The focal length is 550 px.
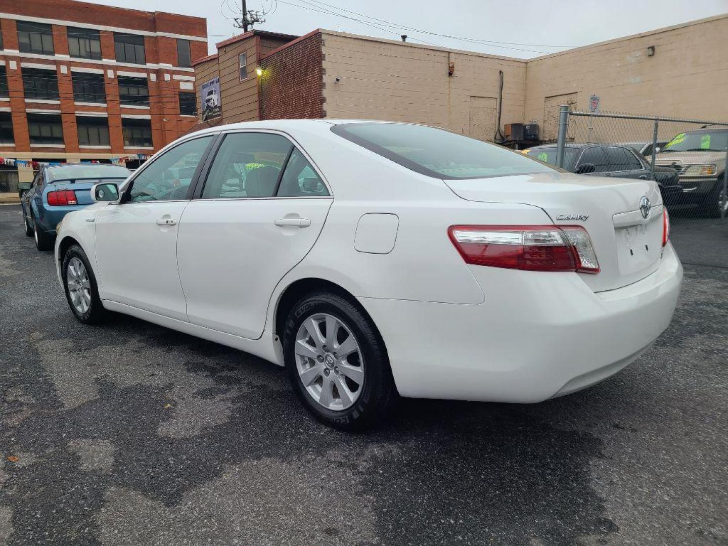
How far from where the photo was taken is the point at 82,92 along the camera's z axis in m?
42.9

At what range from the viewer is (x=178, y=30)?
4562cm

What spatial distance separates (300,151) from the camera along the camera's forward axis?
2.96m

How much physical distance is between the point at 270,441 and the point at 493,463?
107 cm

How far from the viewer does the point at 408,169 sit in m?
2.53

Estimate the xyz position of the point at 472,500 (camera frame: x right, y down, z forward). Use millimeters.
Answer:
(440, 917, 2215)

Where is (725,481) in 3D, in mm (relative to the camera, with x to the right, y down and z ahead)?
(1517, 875, 2301)

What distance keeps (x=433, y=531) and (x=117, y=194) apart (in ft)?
11.7

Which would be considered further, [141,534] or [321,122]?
[321,122]

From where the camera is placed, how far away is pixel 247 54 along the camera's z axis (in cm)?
2000

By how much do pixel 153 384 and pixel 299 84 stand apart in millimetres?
15741

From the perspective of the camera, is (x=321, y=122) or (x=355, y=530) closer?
(x=355, y=530)

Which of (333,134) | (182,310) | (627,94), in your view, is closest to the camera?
(333,134)

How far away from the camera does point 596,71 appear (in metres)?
18.5

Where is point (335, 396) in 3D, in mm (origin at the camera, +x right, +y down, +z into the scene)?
(-143, 631, 2801)

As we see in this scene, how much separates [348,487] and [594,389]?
1719 millimetres

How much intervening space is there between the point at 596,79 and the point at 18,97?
132 ft

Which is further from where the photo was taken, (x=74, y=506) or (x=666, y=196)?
(x=666, y=196)

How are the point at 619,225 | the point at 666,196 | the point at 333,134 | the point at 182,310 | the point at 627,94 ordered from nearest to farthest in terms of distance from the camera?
the point at 619,225 < the point at 333,134 < the point at 182,310 < the point at 666,196 < the point at 627,94

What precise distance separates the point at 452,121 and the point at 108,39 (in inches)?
1416

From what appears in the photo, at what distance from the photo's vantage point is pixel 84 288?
466cm

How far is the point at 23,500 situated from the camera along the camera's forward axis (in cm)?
225

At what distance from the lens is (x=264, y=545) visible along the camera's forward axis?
196 cm
